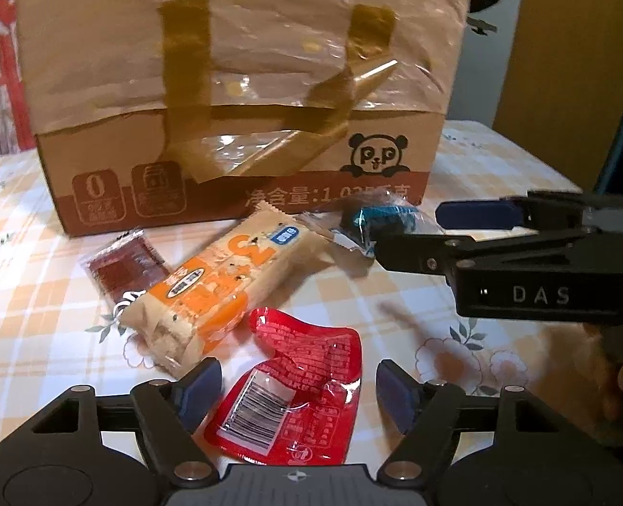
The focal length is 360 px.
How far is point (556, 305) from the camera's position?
0.305 feet

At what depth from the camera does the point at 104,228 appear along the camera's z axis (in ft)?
0.751

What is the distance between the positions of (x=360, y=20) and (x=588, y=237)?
0.559 ft

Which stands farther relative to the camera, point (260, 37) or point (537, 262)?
point (260, 37)

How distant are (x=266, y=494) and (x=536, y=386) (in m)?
0.175

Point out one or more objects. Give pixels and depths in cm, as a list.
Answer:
- brown cardboard box (239, 101): 19.7 cm
- red glossy plastic pouch (301, 387): 14.8 cm

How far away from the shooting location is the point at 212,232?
0.243 metres

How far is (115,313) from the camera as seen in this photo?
179 millimetres

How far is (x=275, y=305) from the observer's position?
195 mm

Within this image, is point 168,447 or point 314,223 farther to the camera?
point 314,223

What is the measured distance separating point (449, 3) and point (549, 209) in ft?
0.480

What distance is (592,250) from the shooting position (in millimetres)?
99

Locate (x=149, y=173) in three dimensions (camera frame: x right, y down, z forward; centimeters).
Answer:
(-10.6, -5.4, 21.5)

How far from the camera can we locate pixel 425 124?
24.2 centimetres

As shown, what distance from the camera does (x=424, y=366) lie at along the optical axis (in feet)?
0.560

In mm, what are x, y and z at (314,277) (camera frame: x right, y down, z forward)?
(2, 15, 215)

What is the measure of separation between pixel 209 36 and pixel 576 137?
772 mm

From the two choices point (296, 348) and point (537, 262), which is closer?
point (537, 262)
